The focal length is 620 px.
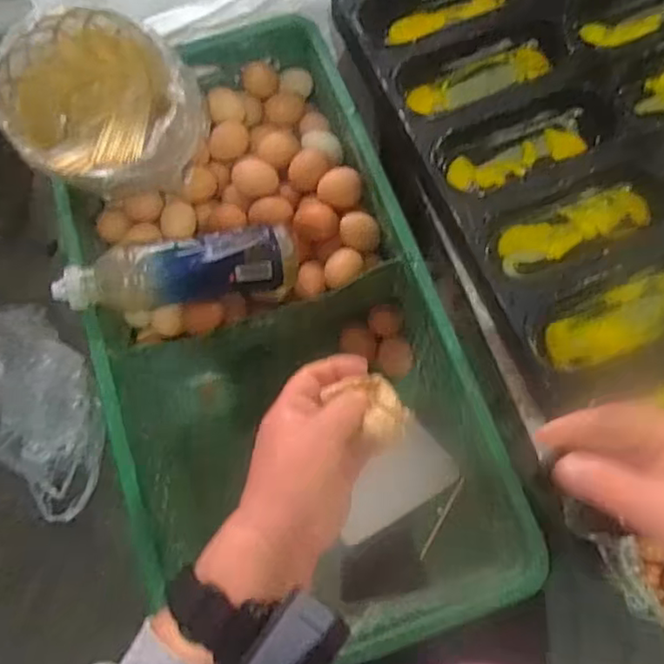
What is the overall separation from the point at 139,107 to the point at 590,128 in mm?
456

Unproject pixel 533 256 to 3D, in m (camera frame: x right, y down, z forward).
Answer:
(0.194, -0.073, 0.585)

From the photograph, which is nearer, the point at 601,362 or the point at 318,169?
the point at 601,362

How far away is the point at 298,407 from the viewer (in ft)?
1.296

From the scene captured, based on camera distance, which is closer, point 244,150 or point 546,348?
point 546,348

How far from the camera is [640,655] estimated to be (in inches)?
42.55

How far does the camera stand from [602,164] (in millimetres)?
568

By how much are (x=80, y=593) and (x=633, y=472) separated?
1.223m

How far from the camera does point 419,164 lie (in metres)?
0.602

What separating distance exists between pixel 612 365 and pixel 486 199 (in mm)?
188

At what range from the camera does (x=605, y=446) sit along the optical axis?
0.326m

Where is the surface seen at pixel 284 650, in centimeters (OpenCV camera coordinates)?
(-2.3, 15.2, 30.0)

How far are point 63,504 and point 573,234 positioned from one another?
111.4 centimetres

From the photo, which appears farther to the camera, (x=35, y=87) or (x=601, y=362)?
(x=35, y=87)

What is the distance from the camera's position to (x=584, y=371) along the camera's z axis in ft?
1.809

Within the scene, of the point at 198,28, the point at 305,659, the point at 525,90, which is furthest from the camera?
the point at 198,28

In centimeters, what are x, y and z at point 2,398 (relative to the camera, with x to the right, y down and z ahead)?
(-65.4, 13.0, 124.5)

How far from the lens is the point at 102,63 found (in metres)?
0.662

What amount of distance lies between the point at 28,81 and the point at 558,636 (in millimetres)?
1219

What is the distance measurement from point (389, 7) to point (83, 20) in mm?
313

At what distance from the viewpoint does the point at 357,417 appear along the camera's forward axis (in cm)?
38.3

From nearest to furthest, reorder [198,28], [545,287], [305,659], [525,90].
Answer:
[305,659] < [545,287] < [525,90] < [198,28]

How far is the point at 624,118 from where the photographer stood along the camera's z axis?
1.923 ft
